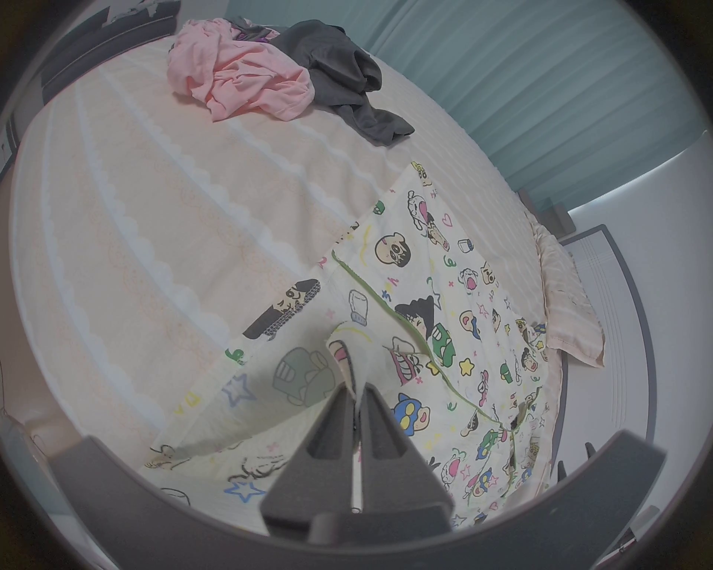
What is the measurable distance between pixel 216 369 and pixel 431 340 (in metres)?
0.181

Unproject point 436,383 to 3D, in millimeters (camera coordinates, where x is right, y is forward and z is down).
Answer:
(84, 179, 103)

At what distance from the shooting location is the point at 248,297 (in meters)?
0.129

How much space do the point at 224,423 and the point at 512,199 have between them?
117.4 cm

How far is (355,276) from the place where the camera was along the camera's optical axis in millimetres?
170

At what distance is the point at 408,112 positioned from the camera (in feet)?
1.330

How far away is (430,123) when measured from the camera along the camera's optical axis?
46.3 cm

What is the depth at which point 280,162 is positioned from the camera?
6.76 inches

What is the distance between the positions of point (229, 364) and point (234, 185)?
15.0 centimetres

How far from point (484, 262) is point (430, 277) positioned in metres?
0.175

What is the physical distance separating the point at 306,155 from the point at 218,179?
0.328 feet

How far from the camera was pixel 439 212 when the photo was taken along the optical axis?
273 mm

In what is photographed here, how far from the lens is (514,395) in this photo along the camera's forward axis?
0.825 feet

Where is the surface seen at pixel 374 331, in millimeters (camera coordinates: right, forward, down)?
(16, 162, 39)

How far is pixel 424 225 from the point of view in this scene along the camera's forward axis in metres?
0.219

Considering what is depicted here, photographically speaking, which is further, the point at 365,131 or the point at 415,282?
the point at 365,131

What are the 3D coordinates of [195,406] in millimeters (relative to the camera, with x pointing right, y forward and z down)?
(-103, 88, 78)

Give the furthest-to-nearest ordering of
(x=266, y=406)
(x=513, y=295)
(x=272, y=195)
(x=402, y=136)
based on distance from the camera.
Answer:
1. (x=513, y=295)
2. (x=402, y=136)
3. (x=272, y=195)
4. (x=266, y=406)

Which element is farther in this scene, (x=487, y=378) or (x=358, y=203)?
(x=487, y=378)

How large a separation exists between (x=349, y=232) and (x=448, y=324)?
0.156 m

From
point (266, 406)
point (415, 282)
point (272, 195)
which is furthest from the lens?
point (415, 282)

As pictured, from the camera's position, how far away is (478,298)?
0.262 m
